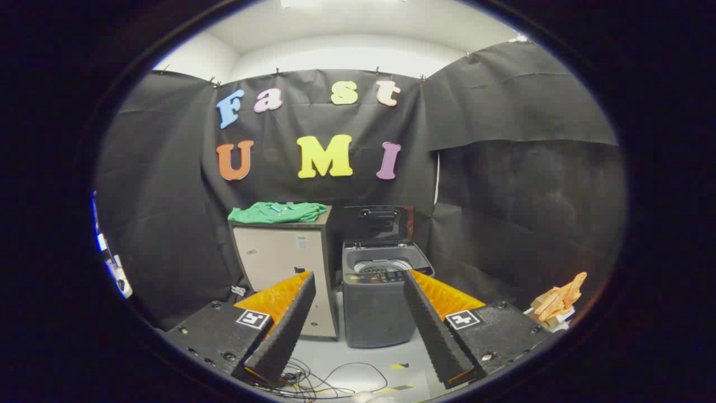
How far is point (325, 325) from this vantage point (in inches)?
30.74

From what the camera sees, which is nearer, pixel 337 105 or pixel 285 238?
pixel 285 238

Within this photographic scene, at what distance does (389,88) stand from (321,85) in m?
0.502

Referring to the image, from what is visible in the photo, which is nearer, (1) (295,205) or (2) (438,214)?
(1) (295,205)

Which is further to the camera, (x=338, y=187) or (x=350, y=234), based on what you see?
(x=338, y=187)

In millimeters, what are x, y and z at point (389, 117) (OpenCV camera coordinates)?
(190, -750, 1149)

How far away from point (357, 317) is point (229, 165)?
52.74 inches

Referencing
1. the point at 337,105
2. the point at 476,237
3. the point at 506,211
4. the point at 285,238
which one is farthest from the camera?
the point at 337,105

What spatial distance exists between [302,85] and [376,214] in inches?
45.57

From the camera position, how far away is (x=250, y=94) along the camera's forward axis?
898 millimetres

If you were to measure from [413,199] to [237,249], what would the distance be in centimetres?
115.7

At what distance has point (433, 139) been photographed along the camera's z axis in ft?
3.723

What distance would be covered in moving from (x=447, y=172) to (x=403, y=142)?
401 millimetres

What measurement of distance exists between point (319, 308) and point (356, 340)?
1.284 ft

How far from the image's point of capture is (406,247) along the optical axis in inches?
36.21

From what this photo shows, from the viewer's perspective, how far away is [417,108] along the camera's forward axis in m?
1.149

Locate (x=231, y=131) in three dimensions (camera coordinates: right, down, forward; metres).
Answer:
(-0.936, -0.639, 0.952)

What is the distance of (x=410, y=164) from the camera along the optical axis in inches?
49.64

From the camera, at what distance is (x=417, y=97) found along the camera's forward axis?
44.23 inches

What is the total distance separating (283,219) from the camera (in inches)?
23.23

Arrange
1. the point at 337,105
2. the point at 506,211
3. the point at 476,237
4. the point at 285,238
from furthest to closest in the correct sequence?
the point at 337,105, the point at 476,237, the point at 506,211, the point at 285,238

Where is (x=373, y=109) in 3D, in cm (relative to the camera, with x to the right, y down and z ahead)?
(8.2, -80.2, 111.3)

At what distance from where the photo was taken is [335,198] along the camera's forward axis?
123.4 cm
